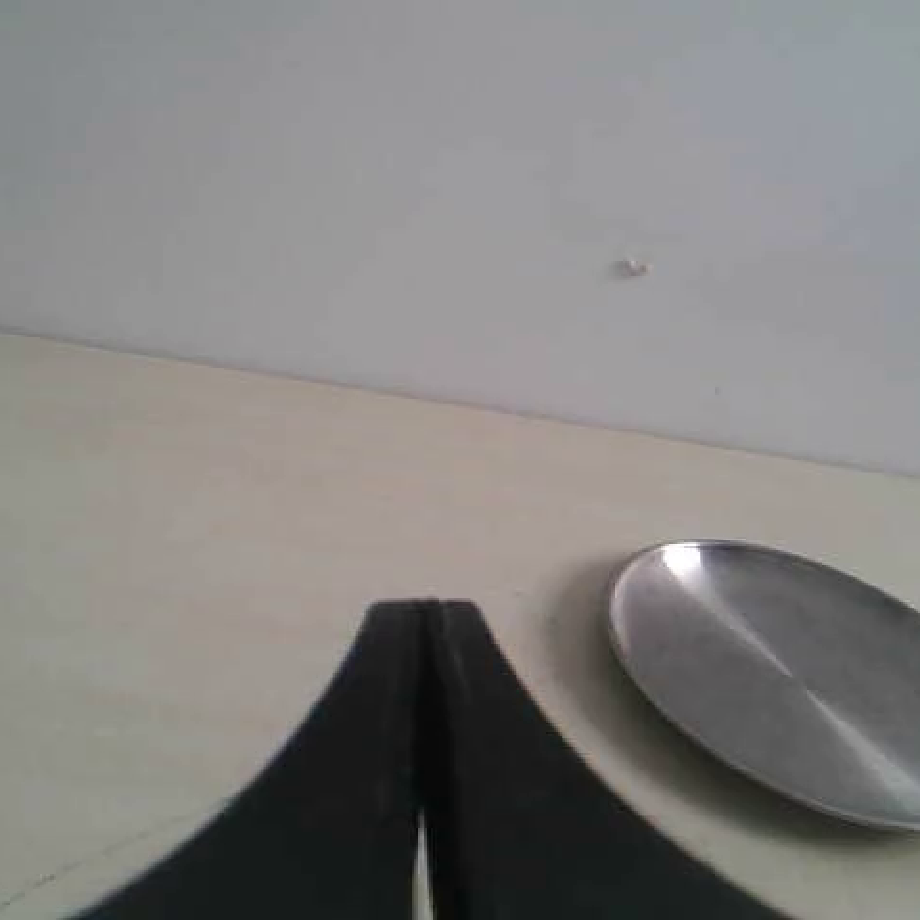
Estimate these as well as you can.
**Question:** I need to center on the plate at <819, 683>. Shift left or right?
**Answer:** right

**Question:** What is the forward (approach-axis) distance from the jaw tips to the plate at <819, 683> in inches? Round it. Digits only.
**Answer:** 12

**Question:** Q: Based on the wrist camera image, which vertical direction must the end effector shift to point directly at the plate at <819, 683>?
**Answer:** down

